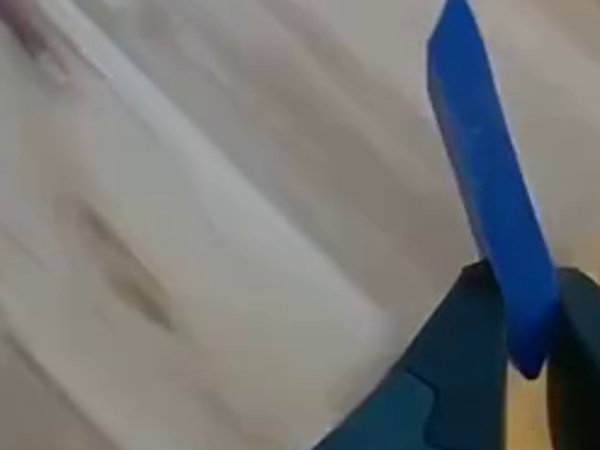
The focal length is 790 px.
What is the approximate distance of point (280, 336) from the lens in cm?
25.5

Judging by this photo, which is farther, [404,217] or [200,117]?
[200,117]

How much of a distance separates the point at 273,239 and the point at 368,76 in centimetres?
6.0

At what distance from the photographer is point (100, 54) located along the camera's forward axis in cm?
28.9

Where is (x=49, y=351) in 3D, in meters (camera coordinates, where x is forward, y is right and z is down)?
(0.284, -0.080, 0.041)

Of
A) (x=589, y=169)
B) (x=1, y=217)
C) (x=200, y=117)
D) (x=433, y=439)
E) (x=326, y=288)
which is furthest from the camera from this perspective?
(x=1, y=217)

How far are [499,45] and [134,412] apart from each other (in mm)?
164

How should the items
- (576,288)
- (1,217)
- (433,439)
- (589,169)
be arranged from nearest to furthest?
1. (433,439)
2. (576,288)
3. (589,169)
4. (1,217)

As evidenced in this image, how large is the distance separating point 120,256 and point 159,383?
0.143 ft

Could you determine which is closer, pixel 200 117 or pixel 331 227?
pixel 331 227

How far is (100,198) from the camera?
0.927 feet

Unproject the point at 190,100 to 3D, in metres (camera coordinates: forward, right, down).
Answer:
(0.274, -0.035, -0.042)

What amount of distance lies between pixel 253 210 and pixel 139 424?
0.252 ft

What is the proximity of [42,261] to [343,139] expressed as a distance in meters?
0.112

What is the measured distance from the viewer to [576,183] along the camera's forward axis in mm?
225

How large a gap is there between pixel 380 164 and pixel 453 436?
0.190 metres

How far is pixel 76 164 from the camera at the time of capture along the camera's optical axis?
0.287 metres

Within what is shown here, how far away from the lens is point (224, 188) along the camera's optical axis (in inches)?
10.49

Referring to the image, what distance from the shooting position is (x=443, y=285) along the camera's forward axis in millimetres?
237

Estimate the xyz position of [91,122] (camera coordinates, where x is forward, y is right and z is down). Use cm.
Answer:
(28.7, -7.0, -3.6)

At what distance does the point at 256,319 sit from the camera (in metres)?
0.258

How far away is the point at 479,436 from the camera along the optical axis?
0.062m

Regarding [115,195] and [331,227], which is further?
[115,195]
